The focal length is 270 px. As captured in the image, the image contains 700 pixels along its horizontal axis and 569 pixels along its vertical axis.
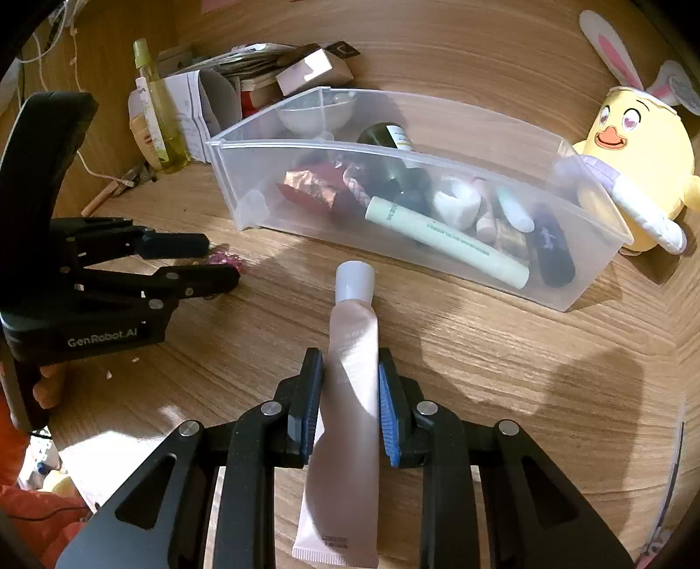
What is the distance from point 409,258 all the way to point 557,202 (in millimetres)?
96

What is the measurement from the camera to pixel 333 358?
0.110 m

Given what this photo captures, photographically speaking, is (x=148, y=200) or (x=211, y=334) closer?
(x=211, y=334)

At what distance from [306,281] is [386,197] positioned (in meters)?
0.069

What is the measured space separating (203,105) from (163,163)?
5.06 inches

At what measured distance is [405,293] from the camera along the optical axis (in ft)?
0.512

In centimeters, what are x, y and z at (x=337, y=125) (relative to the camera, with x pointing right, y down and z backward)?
(-0.8, -18.1, -25.5)

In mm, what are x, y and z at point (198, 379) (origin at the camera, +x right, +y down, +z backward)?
(-80, 48, -127)

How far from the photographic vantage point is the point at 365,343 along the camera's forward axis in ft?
0.366

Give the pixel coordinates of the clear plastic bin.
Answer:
(393, 153)

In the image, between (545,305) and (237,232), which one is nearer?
(545,305)

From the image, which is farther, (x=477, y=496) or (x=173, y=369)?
(x=173, y=369)

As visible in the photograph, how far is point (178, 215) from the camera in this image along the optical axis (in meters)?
0.229

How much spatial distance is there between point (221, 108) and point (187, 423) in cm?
32.9

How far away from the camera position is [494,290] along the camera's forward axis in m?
0.153

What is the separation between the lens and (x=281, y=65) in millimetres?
224

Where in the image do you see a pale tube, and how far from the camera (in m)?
(352, 350), 0.110 m

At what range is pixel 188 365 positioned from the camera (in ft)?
0.436

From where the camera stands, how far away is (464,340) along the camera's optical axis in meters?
0.135

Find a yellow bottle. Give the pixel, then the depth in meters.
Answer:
(161,114), 0.238 meters
